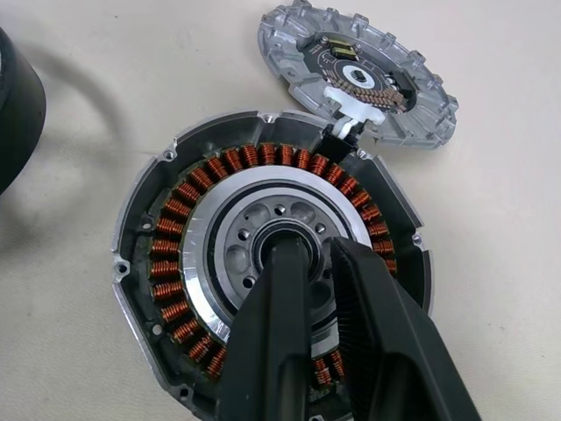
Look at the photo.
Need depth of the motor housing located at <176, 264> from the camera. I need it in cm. 9.6
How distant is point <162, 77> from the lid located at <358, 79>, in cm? 8.1
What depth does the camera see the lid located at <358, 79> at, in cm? 14.6
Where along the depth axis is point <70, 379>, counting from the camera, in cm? 9.7
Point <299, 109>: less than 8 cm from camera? No
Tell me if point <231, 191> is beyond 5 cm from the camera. Yes
